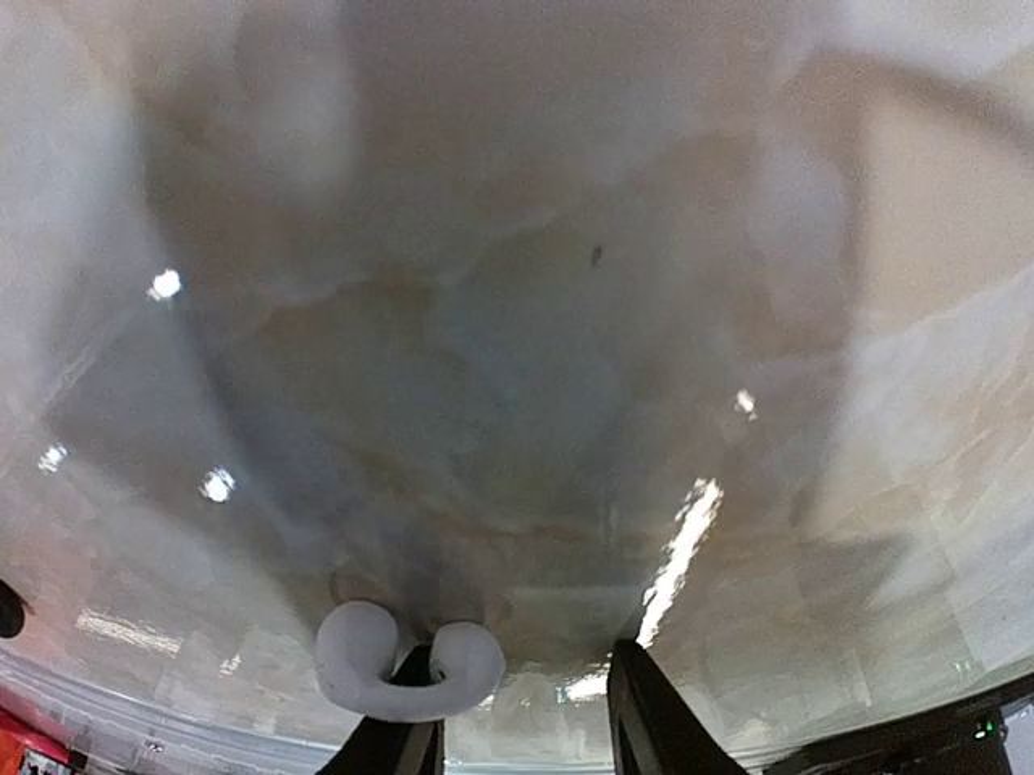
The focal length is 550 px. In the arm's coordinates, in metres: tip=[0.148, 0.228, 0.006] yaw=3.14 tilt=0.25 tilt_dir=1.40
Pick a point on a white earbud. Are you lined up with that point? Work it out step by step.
White earbud: at (357, 638)
Spot straight below the gripper: (526, 665)
Gap right in the image ≈ -0.024 m
Gap up in the image ≈ 0.024 m
Image right, in the arm's axes = (cos(yaw), sin(yaw)) = (cos(3.14), sin(3.14)) = (-1.000, 0.002)
Image up, in the arm's axes = (-sin(yaw), cos(yaw)) = (-0.002, -1.000)
Move = gap right × image right + gap up × image up = -0.024 × (-1.000, 0.002) + 0.024 × (-0.002, -1.000) = (0.024, -0.024) m
New position = tip + move = (0.148, 0.228) + (0.024, -0.024) = (0.172, 0.204) m
Length of the move = √(0.024² + (-0.024)²) = 0.034 m
Lined up (within 0.02 m)? 0.034 ≥ 0.02, so no
